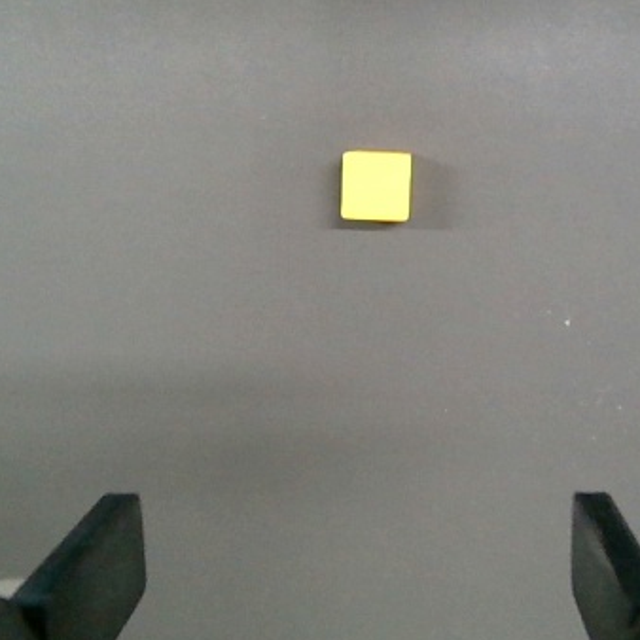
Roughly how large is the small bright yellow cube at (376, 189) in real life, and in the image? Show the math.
True span ~ 5.1 cm
Edges: (376, 152), (376, 220)
Span in pixels = 220 - 152 = 68 px
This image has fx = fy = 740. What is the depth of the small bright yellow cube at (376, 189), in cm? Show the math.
Distance from the camera = focal length * true span / span in pixels = 740 * 5.1 / 68 = 55.5 cm
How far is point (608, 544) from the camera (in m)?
0.126
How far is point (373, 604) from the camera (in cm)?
65.4
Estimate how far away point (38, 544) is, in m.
0.658
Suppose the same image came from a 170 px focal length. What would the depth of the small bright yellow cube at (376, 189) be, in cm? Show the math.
Distance from the camera = focal length * true span / span in pixels = 170 * 5.1 / 68 = 12.7 cm
